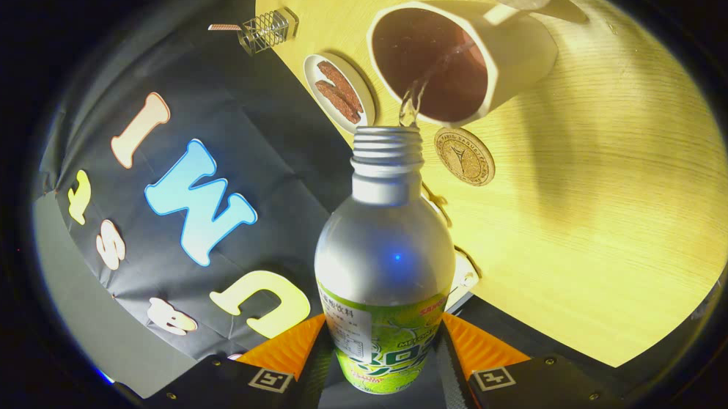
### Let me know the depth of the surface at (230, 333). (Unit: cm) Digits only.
66.8

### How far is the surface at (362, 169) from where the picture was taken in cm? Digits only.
8.8

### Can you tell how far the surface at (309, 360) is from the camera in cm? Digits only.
8.6

